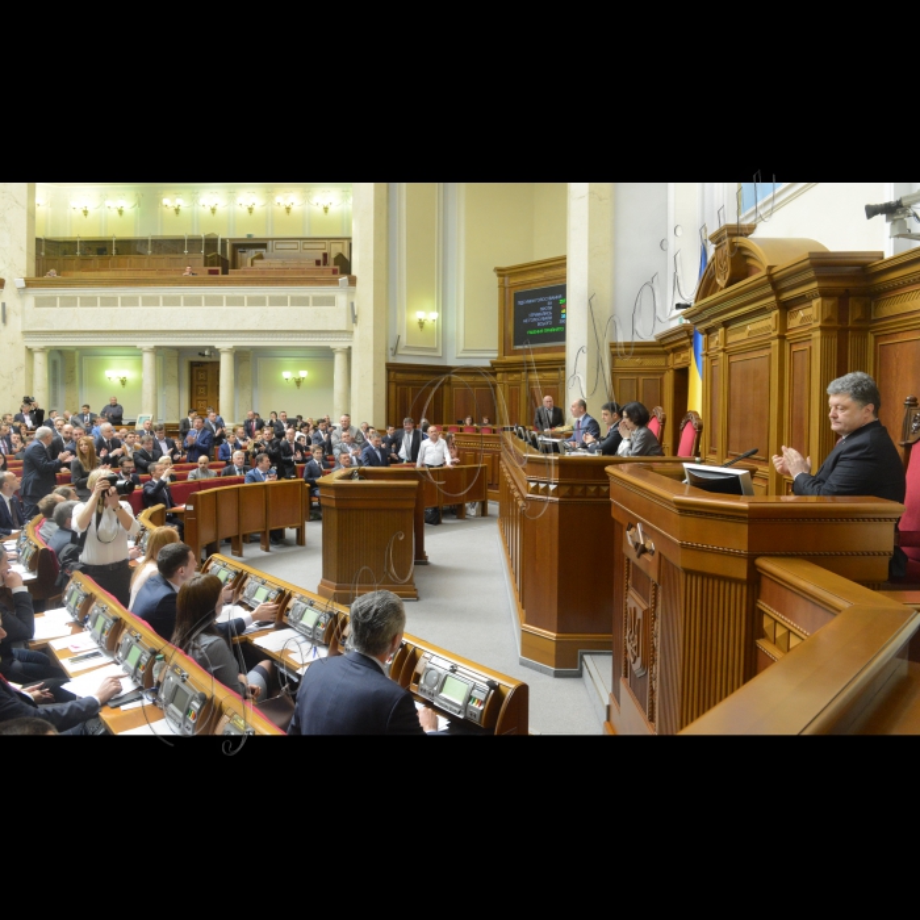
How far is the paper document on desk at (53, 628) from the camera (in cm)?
389.3
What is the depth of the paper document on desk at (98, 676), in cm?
303.7
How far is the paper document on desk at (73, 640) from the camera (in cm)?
359.1
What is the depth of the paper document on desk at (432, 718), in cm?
265.6
